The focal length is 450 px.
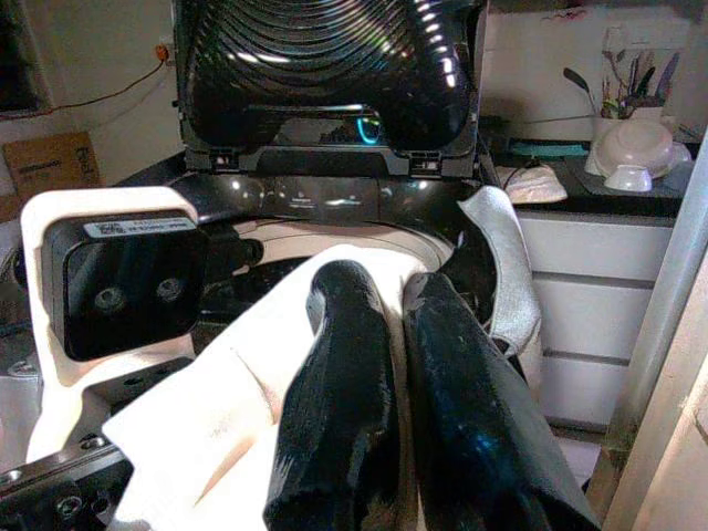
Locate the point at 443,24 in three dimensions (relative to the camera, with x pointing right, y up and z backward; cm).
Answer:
(12.1, 31.2, -59.1)

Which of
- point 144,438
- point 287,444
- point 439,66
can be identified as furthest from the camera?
point 439,66

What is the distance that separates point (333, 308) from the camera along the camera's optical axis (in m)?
0.079

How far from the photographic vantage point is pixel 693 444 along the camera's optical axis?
0.262 m

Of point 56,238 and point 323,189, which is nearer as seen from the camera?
point 56,238

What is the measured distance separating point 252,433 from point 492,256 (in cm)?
37.5

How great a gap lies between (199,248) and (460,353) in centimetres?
10.2

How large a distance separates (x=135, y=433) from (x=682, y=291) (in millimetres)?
293

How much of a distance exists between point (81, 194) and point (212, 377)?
71 millimetres

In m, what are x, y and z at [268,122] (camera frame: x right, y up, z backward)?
(-0.133, 0.217, -0.706)

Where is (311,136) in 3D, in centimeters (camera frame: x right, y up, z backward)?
(-6.5, 19.6, -71.2)

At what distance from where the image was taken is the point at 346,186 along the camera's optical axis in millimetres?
733

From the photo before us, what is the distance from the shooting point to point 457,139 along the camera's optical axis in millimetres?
644

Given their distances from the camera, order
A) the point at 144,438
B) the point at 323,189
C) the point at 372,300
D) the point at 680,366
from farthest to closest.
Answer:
the point at 323,189
the point at 680,366
the point at 144,438
the point at 372,300

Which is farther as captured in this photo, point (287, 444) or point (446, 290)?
point (446, 290)

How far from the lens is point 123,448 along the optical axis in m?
0.109

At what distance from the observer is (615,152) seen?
3.182 feet

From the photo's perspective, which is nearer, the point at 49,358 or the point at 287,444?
the point at 287,444

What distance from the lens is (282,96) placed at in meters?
0.666

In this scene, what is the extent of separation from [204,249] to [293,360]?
0.193ft

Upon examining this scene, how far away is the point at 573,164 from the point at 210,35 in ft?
2.889

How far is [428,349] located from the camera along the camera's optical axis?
2.72 inches

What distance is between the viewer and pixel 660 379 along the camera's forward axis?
0.275 meters
